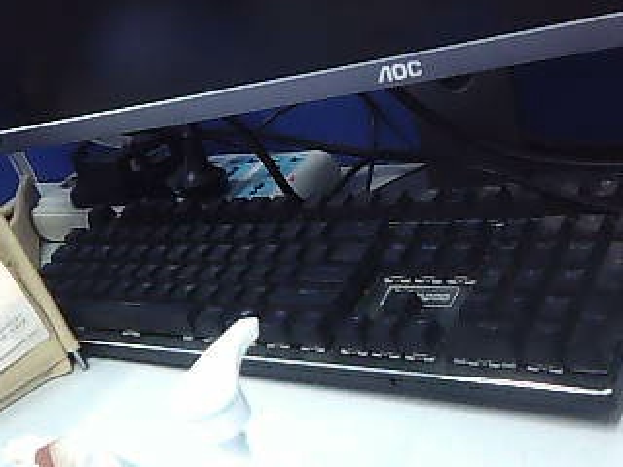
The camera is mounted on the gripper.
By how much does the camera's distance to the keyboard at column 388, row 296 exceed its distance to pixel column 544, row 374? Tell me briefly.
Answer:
Close to 86 mm.
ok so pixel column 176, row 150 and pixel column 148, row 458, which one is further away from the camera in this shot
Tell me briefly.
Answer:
Pixel column 176, row 150, I'd say.
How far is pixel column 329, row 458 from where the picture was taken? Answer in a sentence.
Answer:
That's 432 mm.
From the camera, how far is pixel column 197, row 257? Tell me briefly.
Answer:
Close to 568 mm.
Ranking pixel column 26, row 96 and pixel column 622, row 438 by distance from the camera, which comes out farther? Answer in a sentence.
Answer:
Pixel column 26, row 96 lies farther out.
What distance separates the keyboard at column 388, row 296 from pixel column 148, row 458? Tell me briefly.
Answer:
Close to 158 mm.
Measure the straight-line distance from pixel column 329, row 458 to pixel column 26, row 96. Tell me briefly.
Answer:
Close to 303 mm.
